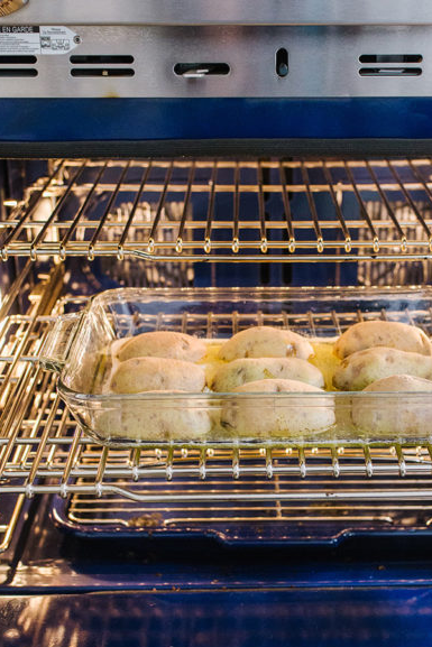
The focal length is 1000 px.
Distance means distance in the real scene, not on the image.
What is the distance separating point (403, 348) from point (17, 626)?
566 mm

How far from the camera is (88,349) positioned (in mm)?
1285

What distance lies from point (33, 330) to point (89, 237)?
192 mm

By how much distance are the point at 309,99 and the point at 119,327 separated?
544mm

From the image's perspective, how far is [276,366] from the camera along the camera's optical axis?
1.21 meters

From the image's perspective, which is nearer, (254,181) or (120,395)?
(120,395)

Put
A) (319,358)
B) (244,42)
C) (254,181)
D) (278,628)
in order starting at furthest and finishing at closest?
(254,181) > (319,358) > (278,628) > (244,42)

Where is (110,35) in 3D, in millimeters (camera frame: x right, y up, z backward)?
(-96, 264, -936)

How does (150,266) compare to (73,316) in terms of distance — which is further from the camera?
(150,266)

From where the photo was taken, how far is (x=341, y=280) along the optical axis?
1.65m

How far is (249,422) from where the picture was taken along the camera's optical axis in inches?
43.4

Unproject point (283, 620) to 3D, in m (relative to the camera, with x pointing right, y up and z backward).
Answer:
(0.08, -0.33, -1.12)

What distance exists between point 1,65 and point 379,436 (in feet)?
1.78

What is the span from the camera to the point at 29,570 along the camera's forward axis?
4.10ft

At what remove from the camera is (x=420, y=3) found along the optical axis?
91cm

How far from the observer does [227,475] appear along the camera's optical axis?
142cm

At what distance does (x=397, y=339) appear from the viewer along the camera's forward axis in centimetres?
126

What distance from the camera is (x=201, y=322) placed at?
1.44 m

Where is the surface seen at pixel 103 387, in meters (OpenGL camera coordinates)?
(-0.14, -0.08, -1.25)

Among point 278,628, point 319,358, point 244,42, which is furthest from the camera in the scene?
point 319,358

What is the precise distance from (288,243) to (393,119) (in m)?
0.19

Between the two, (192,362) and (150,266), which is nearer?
(192,362)

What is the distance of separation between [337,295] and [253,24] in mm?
550
